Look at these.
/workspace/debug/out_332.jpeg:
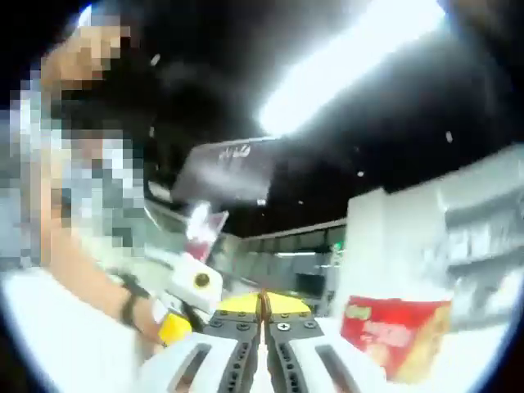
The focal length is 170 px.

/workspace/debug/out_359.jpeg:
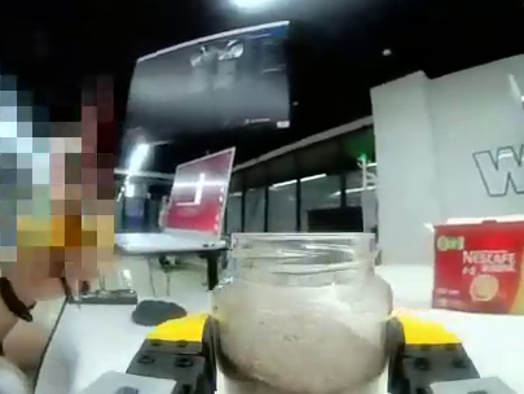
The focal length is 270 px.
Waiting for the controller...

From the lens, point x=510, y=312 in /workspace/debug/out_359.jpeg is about 0.29 m away.
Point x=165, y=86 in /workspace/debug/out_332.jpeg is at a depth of 1.55 m.
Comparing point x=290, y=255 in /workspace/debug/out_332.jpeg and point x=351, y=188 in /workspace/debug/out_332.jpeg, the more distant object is point x=290, y=255 in /workspace/debug/out_332.jpeg.
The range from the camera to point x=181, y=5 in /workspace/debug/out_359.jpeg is 1.80 m.
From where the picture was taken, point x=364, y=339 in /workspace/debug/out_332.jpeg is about 0.23 m away.
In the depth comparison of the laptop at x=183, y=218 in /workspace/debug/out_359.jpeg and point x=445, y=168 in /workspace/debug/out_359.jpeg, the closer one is the laptop at x=183, y=218 in /workspace/debug/out_359.jpeg.
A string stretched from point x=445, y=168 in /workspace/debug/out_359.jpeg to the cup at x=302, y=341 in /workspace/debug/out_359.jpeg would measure 2.82 m.
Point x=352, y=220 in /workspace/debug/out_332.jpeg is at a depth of 2.61 m.
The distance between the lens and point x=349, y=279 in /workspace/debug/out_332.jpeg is 2.20 m.
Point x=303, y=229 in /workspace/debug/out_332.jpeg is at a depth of 4.35 m.
